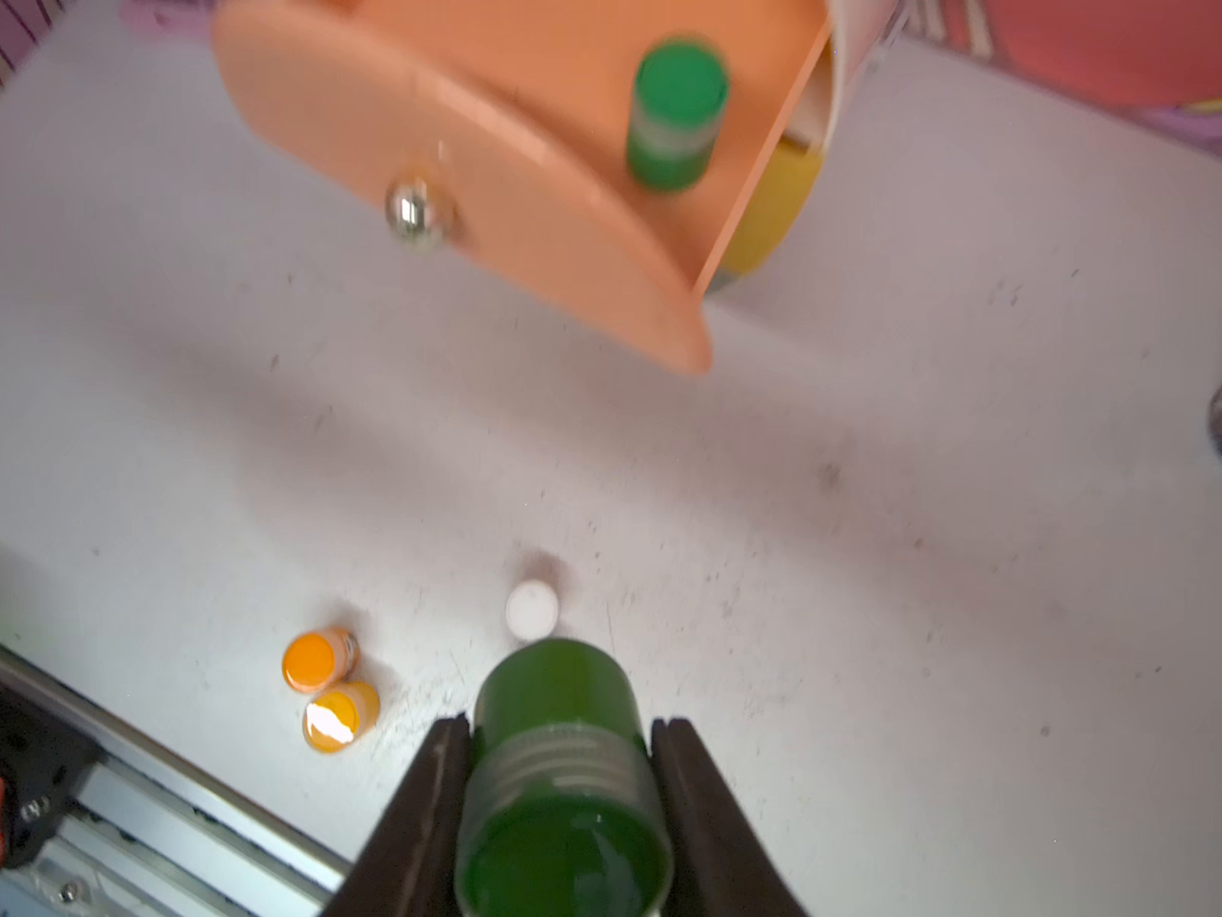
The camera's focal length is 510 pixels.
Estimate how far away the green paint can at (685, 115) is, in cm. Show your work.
Actual span: about 3.1 cm
Edges: (631, 108), (722, 121)
Span in pixels = sqrt((722 - 631)^2 + (121 - 108)^2) = 92 px
Distance from the camera = focal length * actual span / span in pixels = 510 * 3.1 / 92 = 17.2 cm
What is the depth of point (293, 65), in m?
0.17
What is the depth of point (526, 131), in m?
0.14
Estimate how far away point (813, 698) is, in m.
0.33
